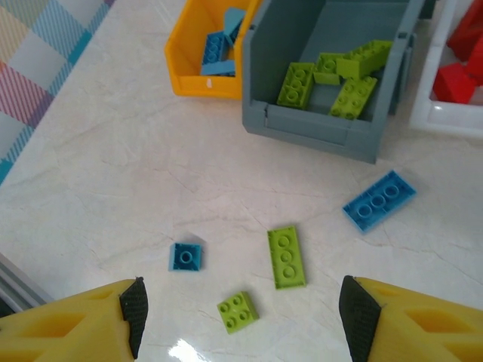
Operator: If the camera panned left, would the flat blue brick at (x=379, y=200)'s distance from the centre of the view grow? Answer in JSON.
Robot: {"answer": "yes"}
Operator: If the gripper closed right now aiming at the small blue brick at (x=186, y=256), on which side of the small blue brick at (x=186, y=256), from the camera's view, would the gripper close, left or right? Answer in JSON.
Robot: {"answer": "right"}
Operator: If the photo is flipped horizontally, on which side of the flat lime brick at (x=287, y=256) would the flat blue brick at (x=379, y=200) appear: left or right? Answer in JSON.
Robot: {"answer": "left"}
